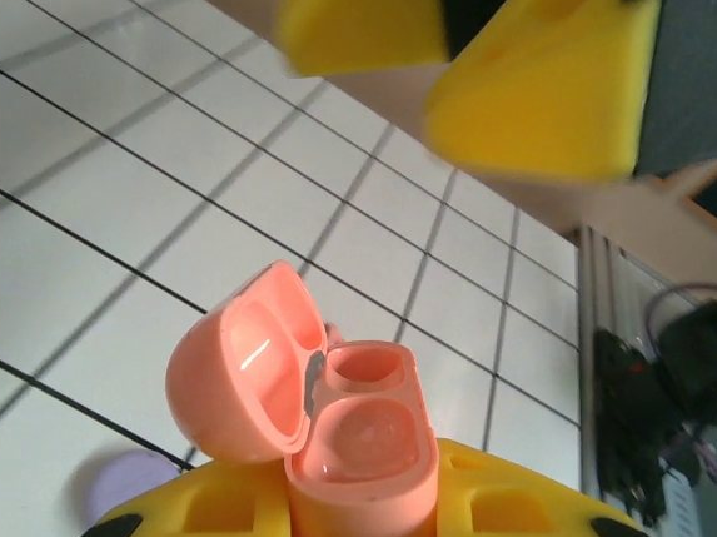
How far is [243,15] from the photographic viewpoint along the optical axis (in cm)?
69.1

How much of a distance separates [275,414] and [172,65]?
1.750 ft

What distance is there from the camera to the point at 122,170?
0.402m

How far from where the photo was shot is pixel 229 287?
382 millimetres

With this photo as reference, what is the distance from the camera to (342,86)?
70.3 cm

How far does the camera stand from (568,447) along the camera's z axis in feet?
1.450

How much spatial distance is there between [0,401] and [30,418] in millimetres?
19

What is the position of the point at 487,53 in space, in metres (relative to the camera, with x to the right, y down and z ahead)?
(0.023, -0.039, 0.089)

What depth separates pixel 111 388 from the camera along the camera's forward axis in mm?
299

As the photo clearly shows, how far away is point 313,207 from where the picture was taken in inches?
18.94

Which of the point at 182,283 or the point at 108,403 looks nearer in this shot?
the point at 108,403

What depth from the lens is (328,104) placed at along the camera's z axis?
1.986 feet

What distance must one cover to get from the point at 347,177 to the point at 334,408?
18.75 inches

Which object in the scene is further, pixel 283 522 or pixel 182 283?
pixel 182 283

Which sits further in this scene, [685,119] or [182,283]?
[182,283]

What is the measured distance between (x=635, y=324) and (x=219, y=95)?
56.4 cm

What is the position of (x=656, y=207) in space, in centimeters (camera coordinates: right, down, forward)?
(41.3, -8.5, 68.2)
